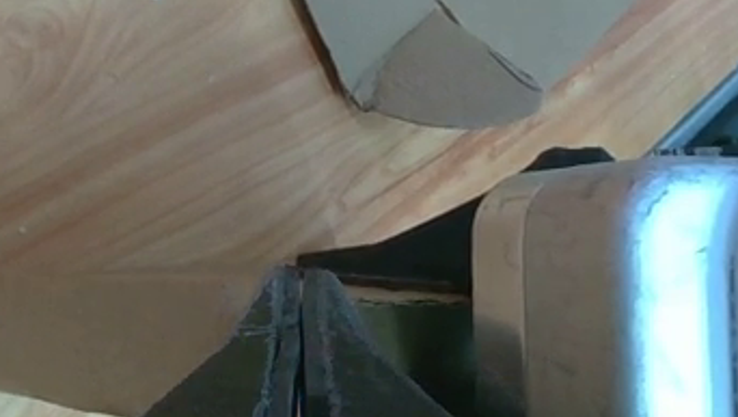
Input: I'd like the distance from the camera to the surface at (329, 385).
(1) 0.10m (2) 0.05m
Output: (1)
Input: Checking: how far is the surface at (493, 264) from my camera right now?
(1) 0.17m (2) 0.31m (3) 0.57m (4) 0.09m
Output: (4)
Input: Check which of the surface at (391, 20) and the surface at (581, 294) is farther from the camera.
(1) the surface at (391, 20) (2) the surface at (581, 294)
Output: (1)
